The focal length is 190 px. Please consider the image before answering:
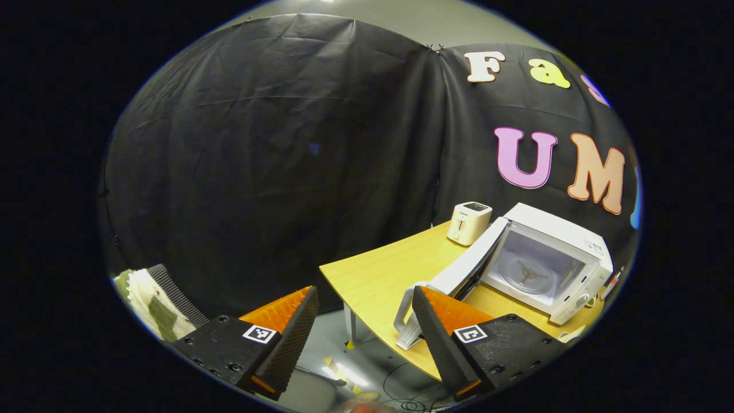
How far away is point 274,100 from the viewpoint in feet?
1.498

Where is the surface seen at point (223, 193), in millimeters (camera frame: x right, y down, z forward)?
(-483, -65, 475)

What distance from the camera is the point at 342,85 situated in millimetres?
545

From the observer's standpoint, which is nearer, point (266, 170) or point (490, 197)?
point (266, 170)

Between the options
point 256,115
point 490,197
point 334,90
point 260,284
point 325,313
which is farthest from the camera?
point 325,313

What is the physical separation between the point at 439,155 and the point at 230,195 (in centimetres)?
98.3

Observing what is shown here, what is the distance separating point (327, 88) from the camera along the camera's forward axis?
52.5 cm

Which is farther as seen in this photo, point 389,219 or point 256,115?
point 389,219

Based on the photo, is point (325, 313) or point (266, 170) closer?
point (266, 170)

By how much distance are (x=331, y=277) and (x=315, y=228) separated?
274 millimetres

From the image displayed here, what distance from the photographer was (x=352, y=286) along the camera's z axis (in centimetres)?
44.3

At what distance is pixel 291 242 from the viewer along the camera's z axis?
0.653 m

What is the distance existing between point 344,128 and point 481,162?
0.676 m

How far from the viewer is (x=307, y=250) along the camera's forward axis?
2.288 ft

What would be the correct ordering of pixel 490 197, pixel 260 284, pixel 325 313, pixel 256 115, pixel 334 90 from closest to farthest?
1. pixel 256 115
2. pixel 334 90
3. pixel 260 284
4. pixel 490 197
5. pixel 325 313

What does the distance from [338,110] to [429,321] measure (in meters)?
0.714

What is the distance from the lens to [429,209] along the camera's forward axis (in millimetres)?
1004

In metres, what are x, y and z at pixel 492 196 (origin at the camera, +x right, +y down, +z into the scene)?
(0.612, -0.075, 0.749)

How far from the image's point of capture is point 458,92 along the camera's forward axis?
2.419ft

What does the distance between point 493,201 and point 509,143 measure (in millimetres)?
334

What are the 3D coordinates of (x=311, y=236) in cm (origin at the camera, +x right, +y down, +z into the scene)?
(-22.1, 11.6, 68.7)

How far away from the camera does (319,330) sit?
0.858m

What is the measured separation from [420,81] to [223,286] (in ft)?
4.759
